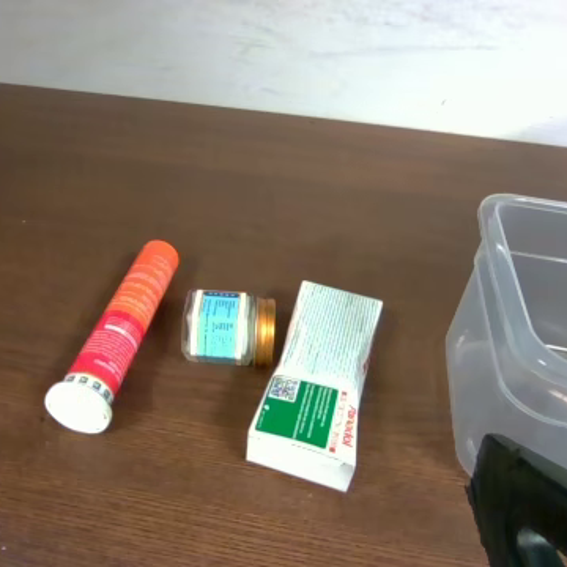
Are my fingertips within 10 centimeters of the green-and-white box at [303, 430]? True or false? False
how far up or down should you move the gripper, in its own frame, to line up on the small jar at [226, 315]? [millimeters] The TCP, moving up or down in the gripper's frame to center on the small jar at [226, 315], needs to go 69 millimeters down.
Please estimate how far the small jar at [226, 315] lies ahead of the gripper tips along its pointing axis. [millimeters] Something like 177 millimeters.
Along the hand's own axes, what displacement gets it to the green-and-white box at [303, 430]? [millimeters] Move 35 millimeters to the right, 96 millimeters down and 116 millimeters forward.
